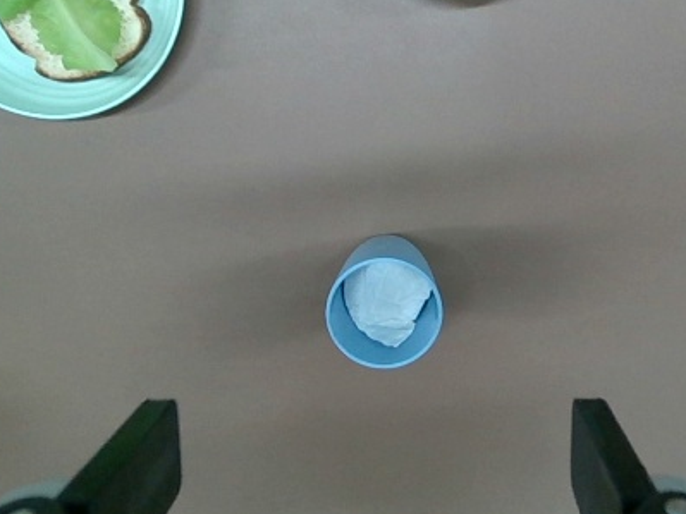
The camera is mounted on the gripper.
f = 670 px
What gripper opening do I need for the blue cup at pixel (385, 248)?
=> roughly 8.4 centimetres
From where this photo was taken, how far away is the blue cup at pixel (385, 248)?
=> It's roughly 50.4 centimetres from the lens.
